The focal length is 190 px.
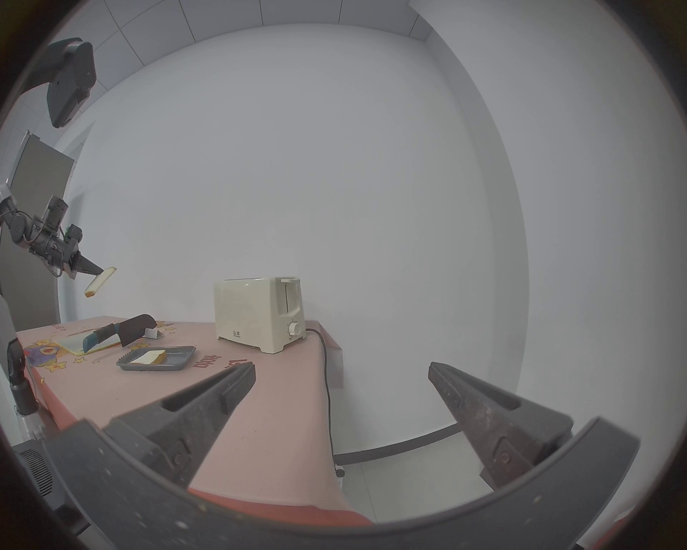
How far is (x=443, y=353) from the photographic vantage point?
0.737 meters

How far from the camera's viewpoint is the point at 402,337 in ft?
2.338

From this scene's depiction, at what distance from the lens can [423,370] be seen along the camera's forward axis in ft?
2.379

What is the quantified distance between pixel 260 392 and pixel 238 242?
0.574m

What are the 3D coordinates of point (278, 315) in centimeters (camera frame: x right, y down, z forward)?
(-13.7, 8.6, 37.8)

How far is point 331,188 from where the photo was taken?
685 millimetres

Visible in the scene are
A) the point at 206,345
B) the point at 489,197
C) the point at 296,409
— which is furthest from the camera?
the point at 489,197

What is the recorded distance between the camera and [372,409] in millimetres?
702

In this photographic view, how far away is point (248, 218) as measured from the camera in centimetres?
64.6

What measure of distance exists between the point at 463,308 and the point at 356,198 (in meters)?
0.674

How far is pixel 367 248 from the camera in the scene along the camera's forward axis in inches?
27.47

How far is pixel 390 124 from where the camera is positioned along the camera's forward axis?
72.3 centimetres

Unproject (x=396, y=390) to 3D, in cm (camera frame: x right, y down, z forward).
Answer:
(23.7, 50.3, 71.2)

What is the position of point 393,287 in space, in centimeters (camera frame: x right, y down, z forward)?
(20.0, 4.7, 70.8)

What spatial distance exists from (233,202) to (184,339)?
520 millimetres

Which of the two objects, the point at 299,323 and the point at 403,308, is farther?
the point at 403,308

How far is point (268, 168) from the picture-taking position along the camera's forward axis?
2.150 ft

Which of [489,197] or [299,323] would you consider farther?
[489,197]

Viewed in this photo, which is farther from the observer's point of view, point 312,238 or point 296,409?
point 312,238

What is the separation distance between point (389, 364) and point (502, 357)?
0.692 meters

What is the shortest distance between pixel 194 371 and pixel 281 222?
55.1 centimetres

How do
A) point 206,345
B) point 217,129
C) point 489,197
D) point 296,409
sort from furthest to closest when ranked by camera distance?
point 489,197 → point 217,129 → point 206,345 → point 296,409

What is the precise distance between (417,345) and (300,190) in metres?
0.787
